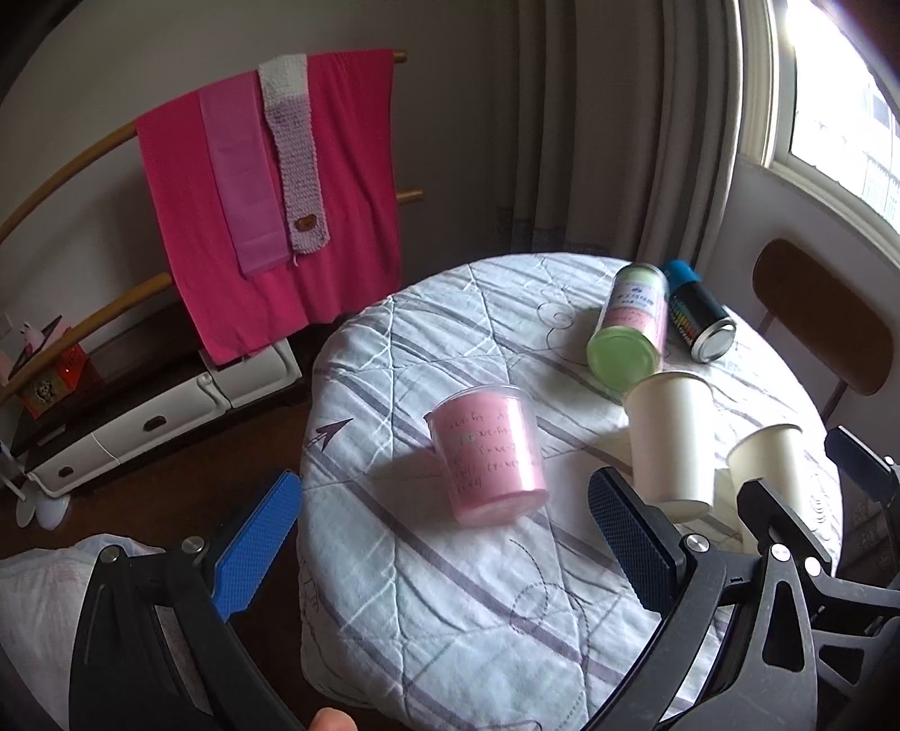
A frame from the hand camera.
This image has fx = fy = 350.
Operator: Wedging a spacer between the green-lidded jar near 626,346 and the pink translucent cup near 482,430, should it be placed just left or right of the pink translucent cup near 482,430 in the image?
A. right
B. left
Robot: A
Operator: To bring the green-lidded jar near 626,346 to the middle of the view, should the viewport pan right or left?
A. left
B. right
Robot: B
